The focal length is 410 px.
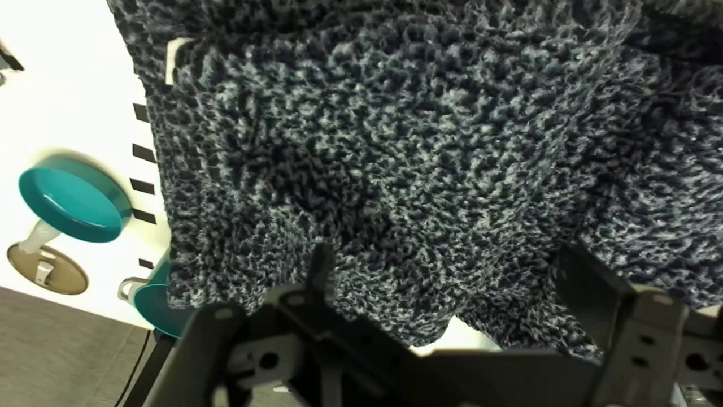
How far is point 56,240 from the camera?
0.565m

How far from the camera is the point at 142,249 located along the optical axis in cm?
54.5

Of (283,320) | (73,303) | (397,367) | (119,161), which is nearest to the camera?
(397,367)

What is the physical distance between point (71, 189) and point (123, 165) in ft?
0.294

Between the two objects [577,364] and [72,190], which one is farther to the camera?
[72,190]

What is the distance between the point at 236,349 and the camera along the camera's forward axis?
104 mm

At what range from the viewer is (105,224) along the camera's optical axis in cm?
51.3

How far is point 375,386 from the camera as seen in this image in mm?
79

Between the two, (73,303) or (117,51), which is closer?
(117,51)

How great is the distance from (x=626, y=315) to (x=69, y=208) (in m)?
0.587

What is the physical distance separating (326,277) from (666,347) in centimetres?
8.8

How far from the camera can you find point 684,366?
11.3cm

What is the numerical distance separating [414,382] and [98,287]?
27.37 inches

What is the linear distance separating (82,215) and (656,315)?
23.06 inches

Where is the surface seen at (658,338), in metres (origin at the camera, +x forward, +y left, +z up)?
(0.090, -0.064, -0.029)

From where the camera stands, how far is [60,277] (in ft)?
2.047

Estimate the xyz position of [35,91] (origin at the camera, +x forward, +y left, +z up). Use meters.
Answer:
(0.402, 0.318, 0.112)

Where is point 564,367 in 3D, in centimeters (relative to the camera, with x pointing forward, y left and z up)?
(9.1, -4.4, -3.5)

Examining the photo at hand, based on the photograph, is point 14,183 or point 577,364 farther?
point 14,183

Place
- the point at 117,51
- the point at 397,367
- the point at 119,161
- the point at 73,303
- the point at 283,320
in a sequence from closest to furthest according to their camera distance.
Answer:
the point at 397,367, the point at 283,320, the point at 117,51, the point at 119,161, the point at 73,303

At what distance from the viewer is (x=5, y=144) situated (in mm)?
456

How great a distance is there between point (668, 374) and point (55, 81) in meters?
0.491

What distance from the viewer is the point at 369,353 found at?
85mm
